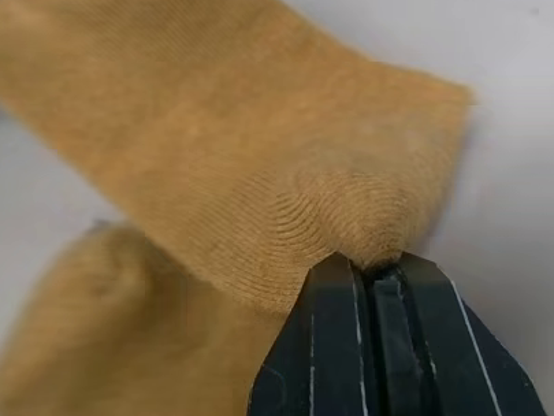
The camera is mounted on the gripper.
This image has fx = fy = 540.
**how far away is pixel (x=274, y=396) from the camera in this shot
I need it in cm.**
6.1

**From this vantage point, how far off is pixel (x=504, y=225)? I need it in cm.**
15.0

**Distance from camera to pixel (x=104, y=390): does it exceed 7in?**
No.

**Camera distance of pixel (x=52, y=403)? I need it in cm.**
12.2

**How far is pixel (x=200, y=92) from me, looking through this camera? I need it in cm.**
14.3

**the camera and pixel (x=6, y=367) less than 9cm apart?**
No.

